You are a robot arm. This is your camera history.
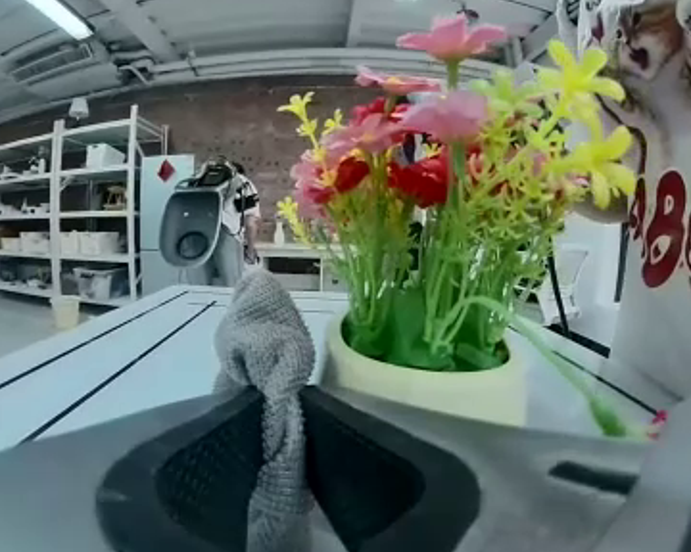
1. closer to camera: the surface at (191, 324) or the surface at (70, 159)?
the surface at (191, 324)
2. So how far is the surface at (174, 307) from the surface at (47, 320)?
2.93 m
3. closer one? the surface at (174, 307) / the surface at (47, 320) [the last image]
the surface at (174, 307)
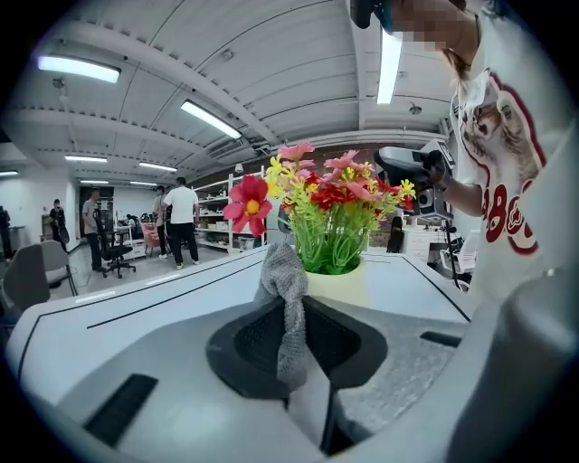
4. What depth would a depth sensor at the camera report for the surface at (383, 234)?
2.56 m
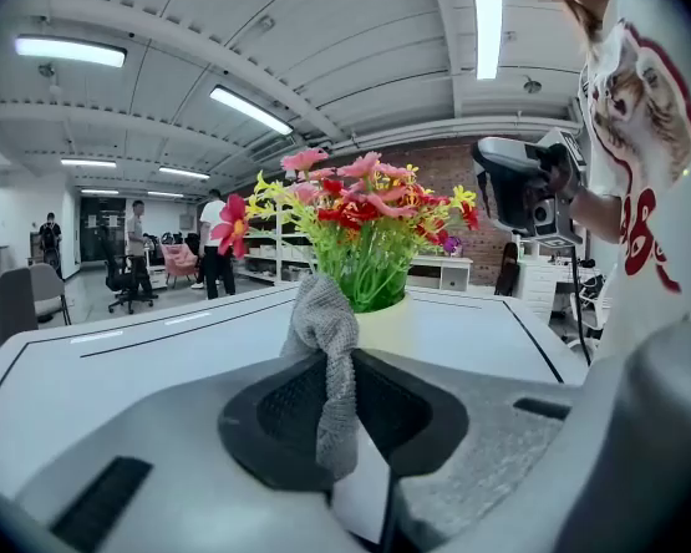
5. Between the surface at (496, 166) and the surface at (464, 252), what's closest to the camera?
the surface at (496, 166)
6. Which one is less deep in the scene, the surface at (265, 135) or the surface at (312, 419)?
the surface at (312, 419)
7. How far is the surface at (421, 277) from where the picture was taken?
2.64 m
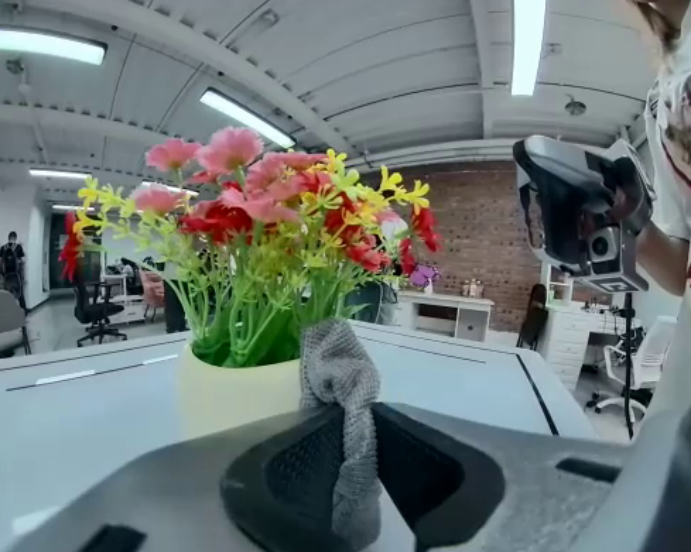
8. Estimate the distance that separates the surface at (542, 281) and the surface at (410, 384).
2.92 m
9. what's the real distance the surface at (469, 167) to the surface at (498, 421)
3.25 m
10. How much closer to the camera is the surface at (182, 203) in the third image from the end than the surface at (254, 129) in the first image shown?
0.69 m
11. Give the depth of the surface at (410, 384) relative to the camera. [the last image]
0.23 m
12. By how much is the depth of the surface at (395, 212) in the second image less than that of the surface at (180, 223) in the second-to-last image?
1.99 m
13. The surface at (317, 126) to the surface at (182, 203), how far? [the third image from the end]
3.11 m
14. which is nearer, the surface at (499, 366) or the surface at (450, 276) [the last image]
the surface at (499, 366)
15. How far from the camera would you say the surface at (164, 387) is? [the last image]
0.18 m
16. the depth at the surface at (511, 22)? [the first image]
2.13 m
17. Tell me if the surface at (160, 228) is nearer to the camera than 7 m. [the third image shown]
yes
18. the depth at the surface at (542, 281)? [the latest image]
2.03 m
